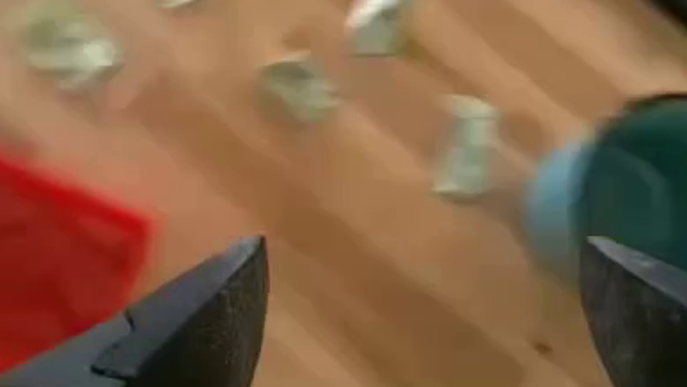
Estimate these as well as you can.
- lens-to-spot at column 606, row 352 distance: 9.6 cm
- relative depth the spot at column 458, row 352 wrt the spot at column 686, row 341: 27.2 cm
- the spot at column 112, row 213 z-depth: 30.3 cm
